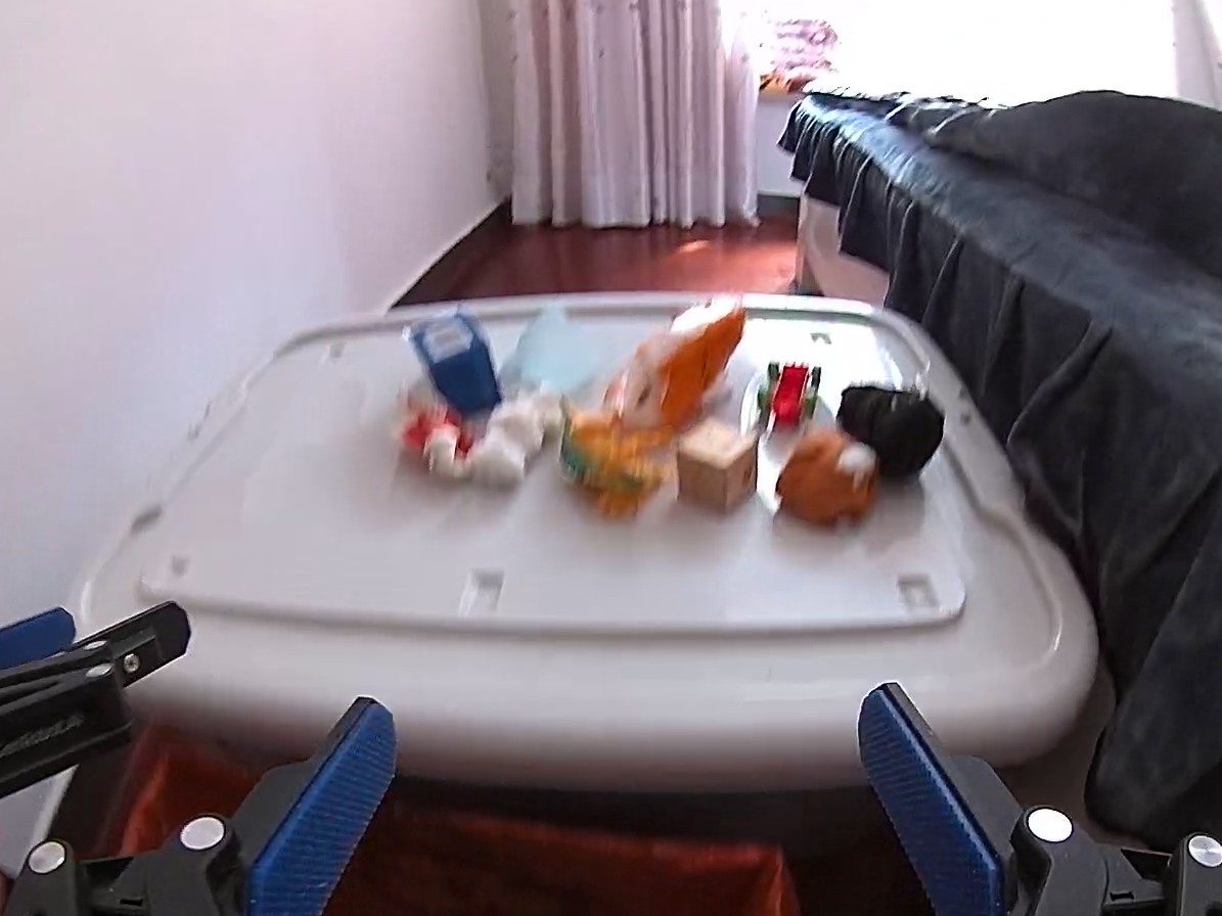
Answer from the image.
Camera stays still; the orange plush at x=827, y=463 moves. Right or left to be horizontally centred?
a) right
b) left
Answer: b) left
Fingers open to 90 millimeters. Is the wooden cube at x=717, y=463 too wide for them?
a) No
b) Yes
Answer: a) No
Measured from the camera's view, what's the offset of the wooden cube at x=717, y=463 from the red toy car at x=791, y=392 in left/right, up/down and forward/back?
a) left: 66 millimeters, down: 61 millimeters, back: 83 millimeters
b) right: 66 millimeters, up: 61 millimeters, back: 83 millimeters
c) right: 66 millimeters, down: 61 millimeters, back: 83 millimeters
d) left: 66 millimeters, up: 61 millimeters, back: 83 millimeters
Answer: a) left: 66 millimeters, down: 61 millimeters, back: 83 millimeters
